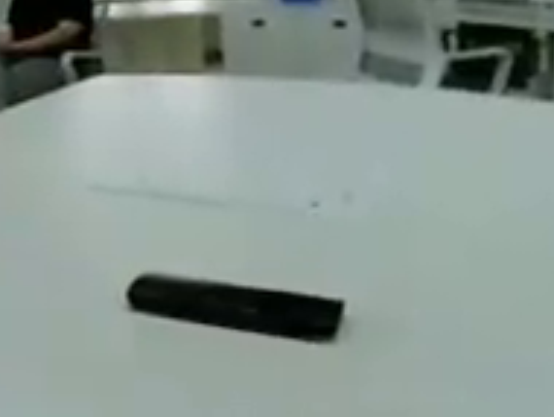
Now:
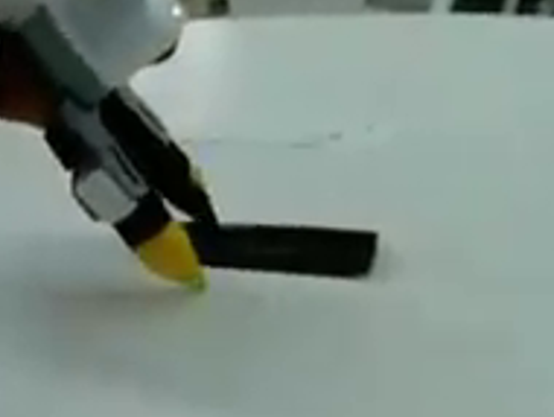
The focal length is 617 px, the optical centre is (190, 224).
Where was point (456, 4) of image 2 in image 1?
[446, 77]
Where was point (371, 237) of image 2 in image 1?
[338, 305]
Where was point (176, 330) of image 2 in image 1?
[148, 376]
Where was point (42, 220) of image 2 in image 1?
[27, 258]
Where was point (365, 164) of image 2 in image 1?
[340, 233]
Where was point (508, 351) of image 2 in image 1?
out of view
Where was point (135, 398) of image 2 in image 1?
out of view
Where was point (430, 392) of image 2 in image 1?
out of view
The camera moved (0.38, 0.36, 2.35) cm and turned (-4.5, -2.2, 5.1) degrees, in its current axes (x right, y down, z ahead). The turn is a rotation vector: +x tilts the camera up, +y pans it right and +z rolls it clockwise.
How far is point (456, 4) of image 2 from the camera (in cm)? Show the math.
Same point in image 1: (446, 77)
Lens distortion: too large to triangulate
Depth: about 181.8 cm
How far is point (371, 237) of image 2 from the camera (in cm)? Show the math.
Same point in image 1: (338, 305)
Lens distortion: small
Corrected for the turn = (338, 305) rotated by (4.5, 2.2, -5.1) degrees = (367, 242)
Parallax in y = 242 - 237 = 5 px, too small to triangulate
Depth: about 37.0 cm
